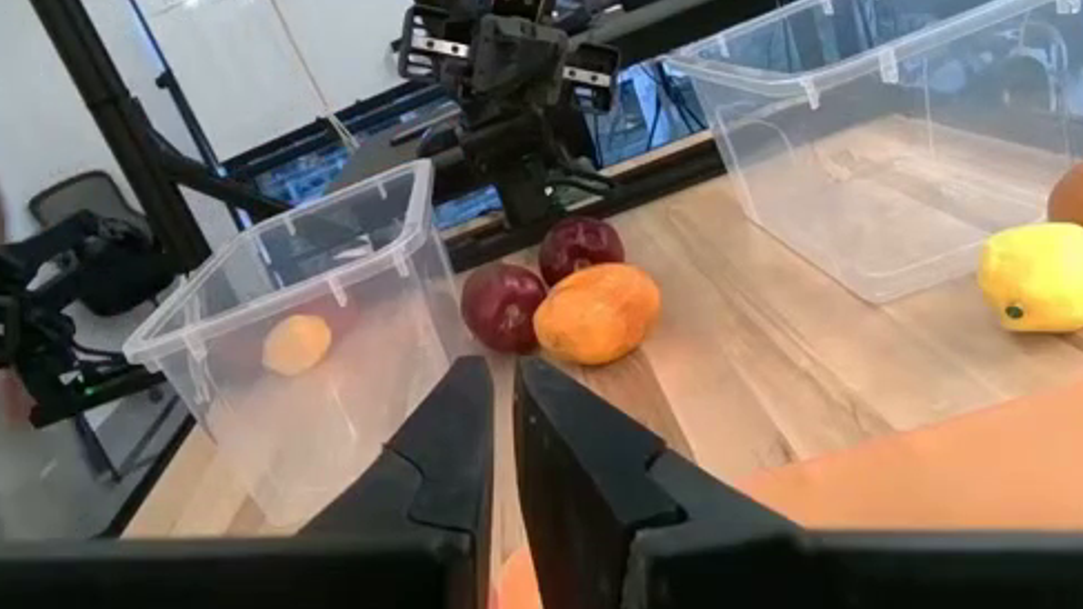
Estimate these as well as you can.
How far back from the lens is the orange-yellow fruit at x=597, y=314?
The camera is 46.6 centimetres from the orange-yellow fruit at x=597, y=314.
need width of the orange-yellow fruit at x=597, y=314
Looks like 7.8 centimetres.
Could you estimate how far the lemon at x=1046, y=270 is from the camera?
The camera is 33.3 centimetres from the lemon at x=1046, y=270.
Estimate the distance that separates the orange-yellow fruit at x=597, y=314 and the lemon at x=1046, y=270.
It's about 22.7 centimetres.
